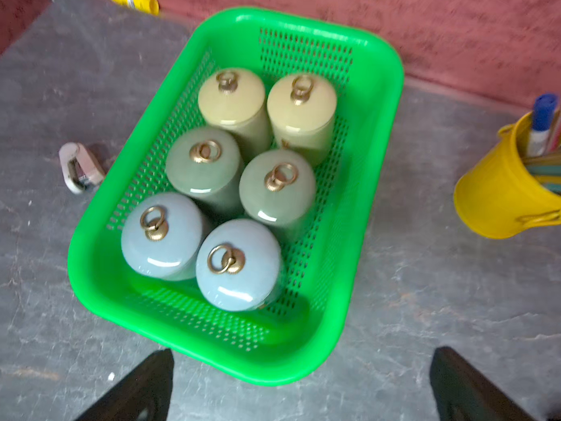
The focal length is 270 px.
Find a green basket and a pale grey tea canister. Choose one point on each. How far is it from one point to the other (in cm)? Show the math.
Green basket: at (269, 346), depth ≈ 25.7 cm
Pale grey tea canister: at (167, 227), depth ≈ 26.4 cm
Gap in the image plane ≈ 14.5 cm
Depth gap = 26.4 - 25.7 = 0.7 cm
Total distance = sqrt(gap in the image plane^2 + depth gap^2) = sqrt(14.5^2 + 0.7^2) = 14.5 cm
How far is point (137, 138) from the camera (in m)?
0.300
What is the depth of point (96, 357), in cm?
31.7
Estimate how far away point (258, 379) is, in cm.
21.5
